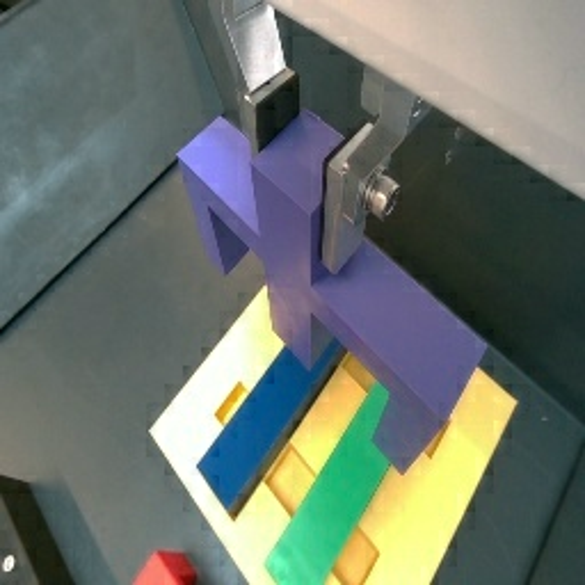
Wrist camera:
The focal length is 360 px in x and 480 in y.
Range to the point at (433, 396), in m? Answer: approx. 0.132 metres
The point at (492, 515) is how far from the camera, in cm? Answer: approx. 32.2 centimetres
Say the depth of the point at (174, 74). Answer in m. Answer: approx. 0.507 metres
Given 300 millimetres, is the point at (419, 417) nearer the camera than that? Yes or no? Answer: yes
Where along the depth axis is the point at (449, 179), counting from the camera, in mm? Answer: approx. 334 millimetres
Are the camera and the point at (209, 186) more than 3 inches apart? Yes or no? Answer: yes
